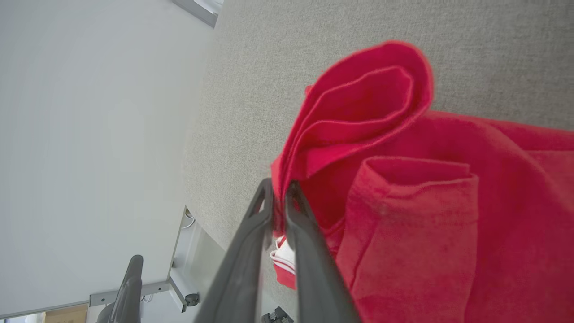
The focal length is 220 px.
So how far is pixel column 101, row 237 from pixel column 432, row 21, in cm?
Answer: 95.3 centimeters.
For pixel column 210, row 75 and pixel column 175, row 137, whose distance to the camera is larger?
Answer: Pixel column 175, row 137.
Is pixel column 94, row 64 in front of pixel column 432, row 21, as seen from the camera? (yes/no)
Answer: No.
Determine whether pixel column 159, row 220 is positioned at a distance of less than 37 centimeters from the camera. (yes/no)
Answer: No.
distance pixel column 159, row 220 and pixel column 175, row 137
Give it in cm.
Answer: 31.6 centimeters.
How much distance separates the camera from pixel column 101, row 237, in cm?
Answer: 69.5 centimeters.
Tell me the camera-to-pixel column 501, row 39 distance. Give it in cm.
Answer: 11.6 centimeters.
